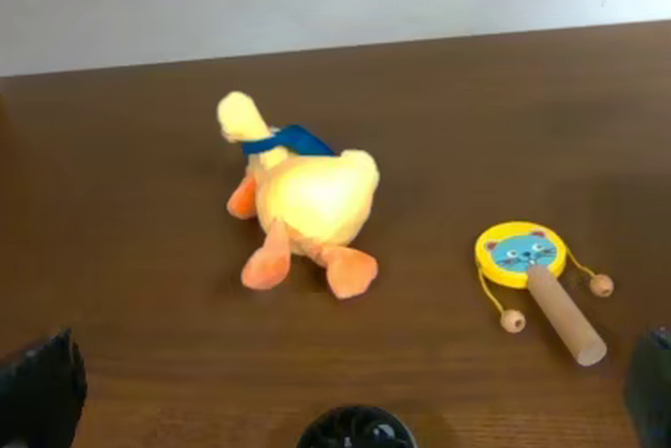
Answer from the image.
> Suppose the robot is aiming for the rattle drum but is positioned above the duck by mistake. To fix this, should it move right or left?
a: left b: right
b
> A guess about which side of the rattle drum the duck is on turned out correct. Which side was guessed, right or left?
a: left b: right
a
> If a horizontal line sweeps up the photo from its bottom edge, which would it touch first, the rattle drum or the duck?
a: the duck b: the rattle drum
b
